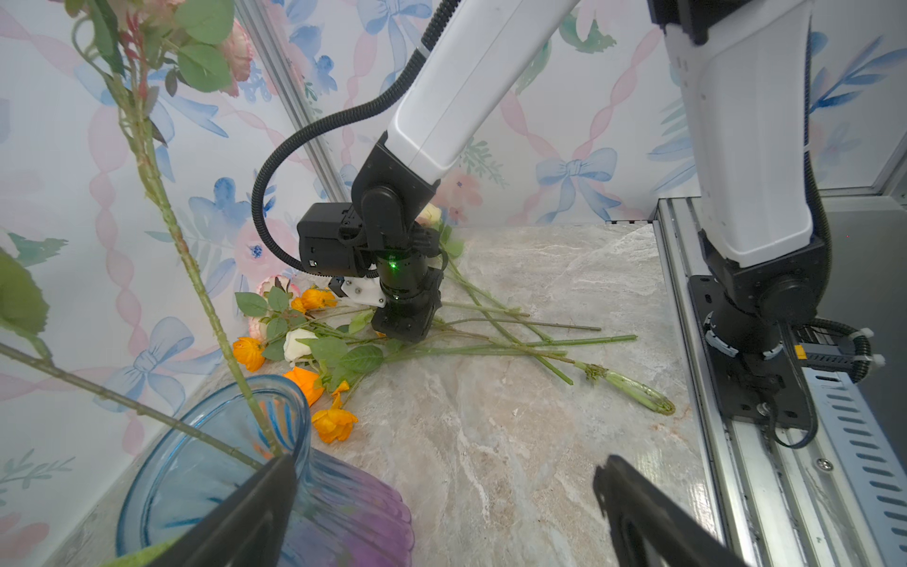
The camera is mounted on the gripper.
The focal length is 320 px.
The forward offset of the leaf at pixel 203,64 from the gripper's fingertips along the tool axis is 8.4 in.
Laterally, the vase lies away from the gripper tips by 2.6 in to the left.
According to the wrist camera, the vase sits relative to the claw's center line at 6.2 in down.
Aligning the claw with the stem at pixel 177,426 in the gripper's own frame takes 6.4 in to the left and 2.7 in down.
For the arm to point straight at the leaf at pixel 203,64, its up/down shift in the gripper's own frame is 4.8 in up.
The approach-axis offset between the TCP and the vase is 2.9 in.
